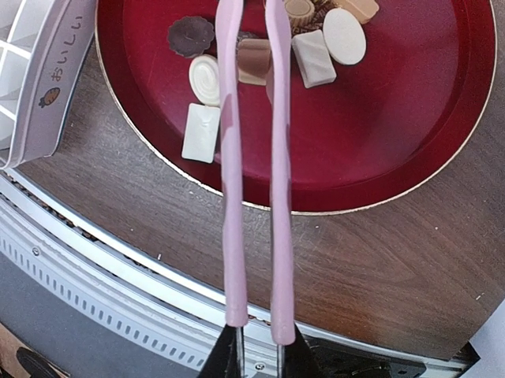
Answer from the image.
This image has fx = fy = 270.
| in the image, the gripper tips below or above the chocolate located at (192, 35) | below |
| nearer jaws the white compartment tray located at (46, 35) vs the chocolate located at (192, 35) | the chocolate |
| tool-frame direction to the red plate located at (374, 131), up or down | up |
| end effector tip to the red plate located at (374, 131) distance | 15 centimeters |
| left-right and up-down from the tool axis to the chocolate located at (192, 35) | 4 centimeters left, 12 centimeters up |
